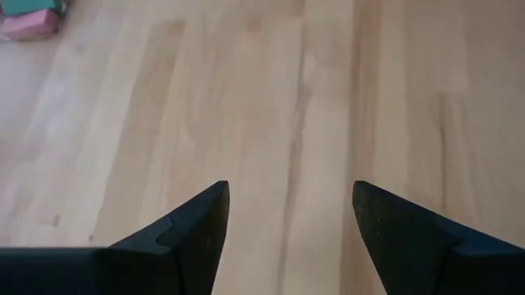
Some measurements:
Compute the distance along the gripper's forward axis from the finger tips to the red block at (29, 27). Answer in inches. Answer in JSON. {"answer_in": 11.4}
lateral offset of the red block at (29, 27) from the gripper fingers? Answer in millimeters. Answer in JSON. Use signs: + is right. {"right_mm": -326}
